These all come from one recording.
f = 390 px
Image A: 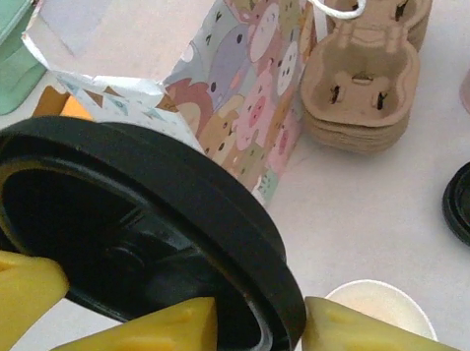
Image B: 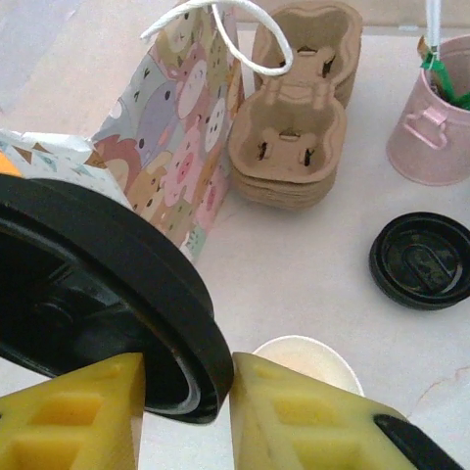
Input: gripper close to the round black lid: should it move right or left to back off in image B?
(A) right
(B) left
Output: A
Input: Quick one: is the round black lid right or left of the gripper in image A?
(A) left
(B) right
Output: A
